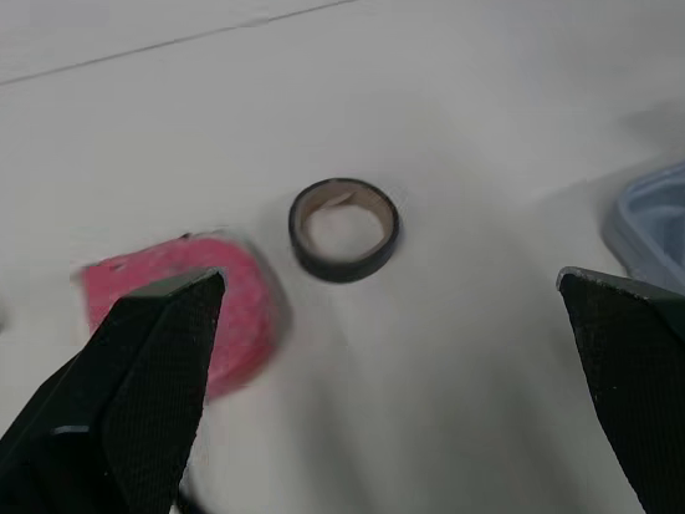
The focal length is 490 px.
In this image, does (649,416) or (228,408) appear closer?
(649,416)

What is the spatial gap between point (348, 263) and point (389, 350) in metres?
0.04

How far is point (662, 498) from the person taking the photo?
69mm

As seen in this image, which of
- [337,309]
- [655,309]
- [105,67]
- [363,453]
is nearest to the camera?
[655,309]

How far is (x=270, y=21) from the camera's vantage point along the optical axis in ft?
0.89

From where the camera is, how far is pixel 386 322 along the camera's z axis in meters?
0.18

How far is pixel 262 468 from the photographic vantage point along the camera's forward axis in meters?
0.15

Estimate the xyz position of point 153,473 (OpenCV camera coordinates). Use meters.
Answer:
(-0.027, 0.030, 0.068)

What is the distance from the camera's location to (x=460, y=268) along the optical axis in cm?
18.9

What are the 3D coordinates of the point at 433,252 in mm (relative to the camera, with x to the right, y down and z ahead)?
(36, -2, 194)

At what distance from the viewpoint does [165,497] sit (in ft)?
0.24

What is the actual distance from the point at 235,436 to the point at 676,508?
4.90 inches

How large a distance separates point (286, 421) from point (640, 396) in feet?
0.37

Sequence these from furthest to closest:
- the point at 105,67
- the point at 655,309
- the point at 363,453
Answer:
the point at 105,67 > the point at 363,453 > the point at 655,309

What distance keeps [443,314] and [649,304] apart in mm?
108

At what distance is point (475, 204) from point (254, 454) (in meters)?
0.13

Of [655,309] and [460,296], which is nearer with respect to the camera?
[655,309]

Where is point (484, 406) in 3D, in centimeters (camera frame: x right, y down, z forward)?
(4.6, 4.9, 15.8)

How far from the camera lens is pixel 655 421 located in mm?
70

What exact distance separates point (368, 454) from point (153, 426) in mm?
102

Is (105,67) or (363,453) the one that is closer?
(363,453)

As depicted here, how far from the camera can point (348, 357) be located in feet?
0.56

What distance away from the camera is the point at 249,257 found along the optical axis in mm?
171
